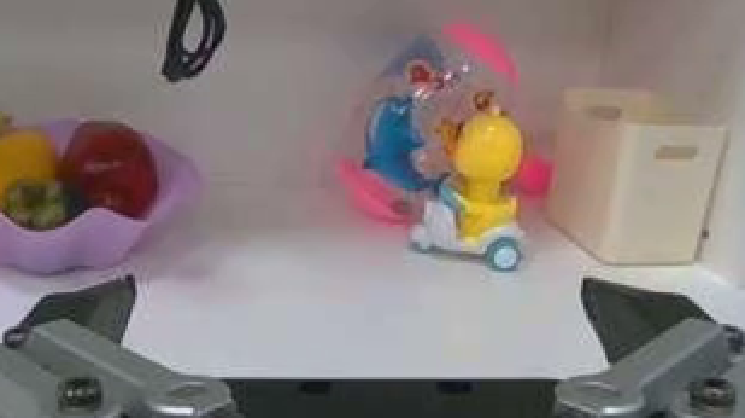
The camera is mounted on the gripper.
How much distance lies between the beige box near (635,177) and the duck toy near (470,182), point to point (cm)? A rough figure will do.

Straight line: 13 centimetres.

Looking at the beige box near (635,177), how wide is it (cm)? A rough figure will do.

About 13 centimetres across.

